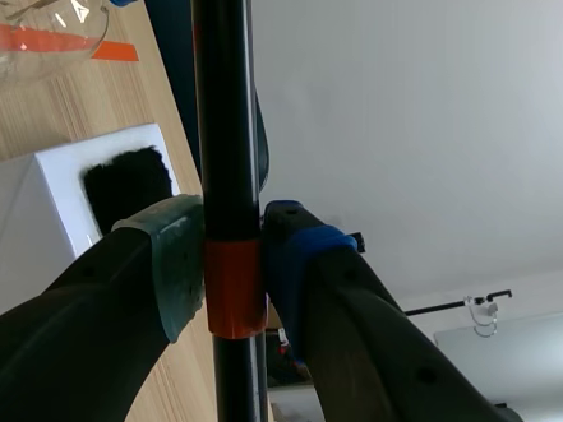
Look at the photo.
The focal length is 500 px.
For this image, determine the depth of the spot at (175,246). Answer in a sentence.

The distance from the camera to the spot at (175,246) is 0.4 ft.

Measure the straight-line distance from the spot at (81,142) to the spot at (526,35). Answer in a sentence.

The estimated distance from the spot at (526,35) to the spot at (81,142) is 4.6 ft.

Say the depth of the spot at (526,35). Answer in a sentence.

The spot at (526,35) has a depth from the camera of 4.4 ft.

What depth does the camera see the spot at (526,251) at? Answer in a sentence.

The estimated depth of the spot at (526,251) from the camera is 7.2 ft.

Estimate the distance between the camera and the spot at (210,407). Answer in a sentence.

Relative to the camera, the spot at (210,407) sits at a depth of 1.8 ft.

